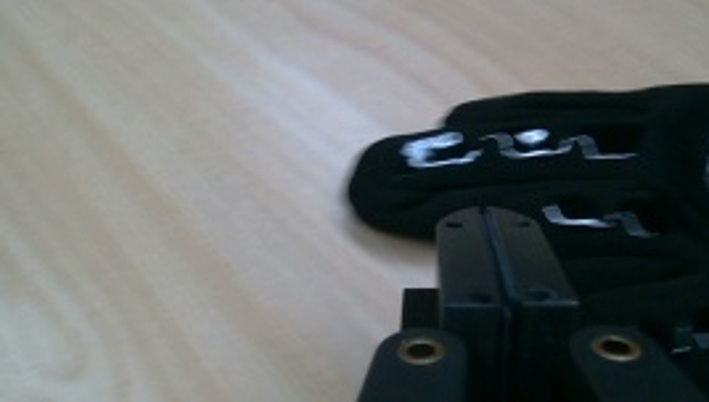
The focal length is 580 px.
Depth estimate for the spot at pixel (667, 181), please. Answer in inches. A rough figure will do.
6 in.
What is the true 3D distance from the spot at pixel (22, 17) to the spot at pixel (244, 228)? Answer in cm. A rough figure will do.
11 cm.
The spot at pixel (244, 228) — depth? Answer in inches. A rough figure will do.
6 in.
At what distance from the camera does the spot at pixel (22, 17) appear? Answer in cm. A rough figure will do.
20 cm.
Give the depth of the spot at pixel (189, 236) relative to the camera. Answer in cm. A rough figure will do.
15 cm.
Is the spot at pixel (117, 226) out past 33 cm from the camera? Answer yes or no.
No.
